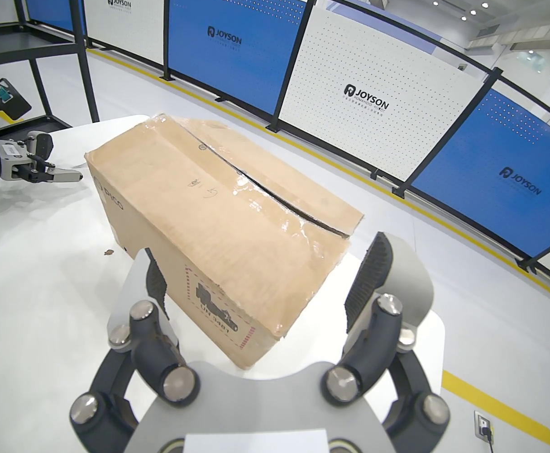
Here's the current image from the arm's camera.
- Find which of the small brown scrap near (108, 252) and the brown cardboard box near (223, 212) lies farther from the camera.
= small brown scrap
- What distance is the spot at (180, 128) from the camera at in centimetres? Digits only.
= 30.0
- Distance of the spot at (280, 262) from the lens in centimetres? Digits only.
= 23.6
